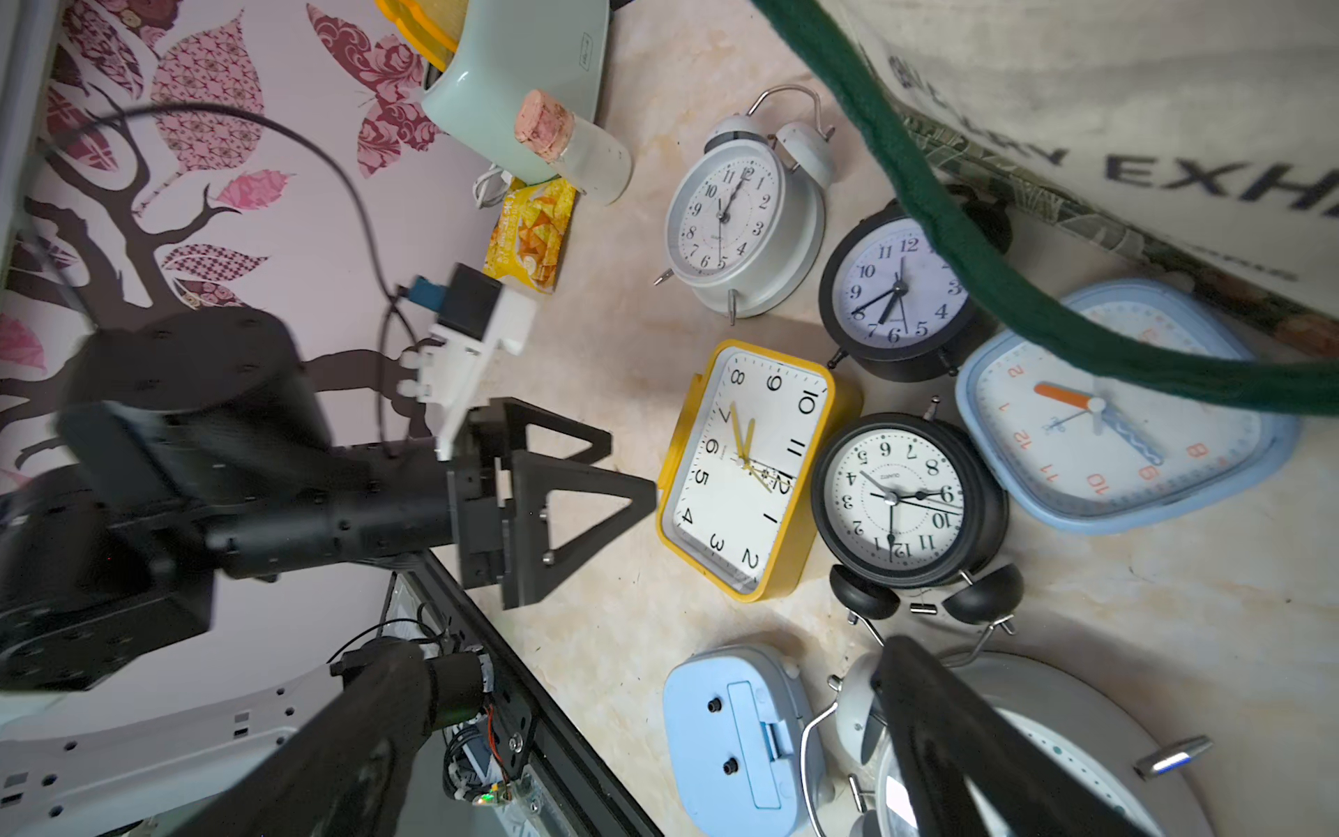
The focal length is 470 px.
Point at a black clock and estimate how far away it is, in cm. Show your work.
Pixel: (904, 318)
Edges: (837, 246), (935, 377)
Span in pixels = √((935 − 837)² + (377 − 246)²) = 164 px
Actual span ≈ 9.4 cm
Depth = focal length × actual span / span in pixels = 470 × 9.4 / 164 = 26.9 cm
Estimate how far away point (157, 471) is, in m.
0.186
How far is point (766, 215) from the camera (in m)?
0.322
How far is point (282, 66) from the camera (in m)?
0.545
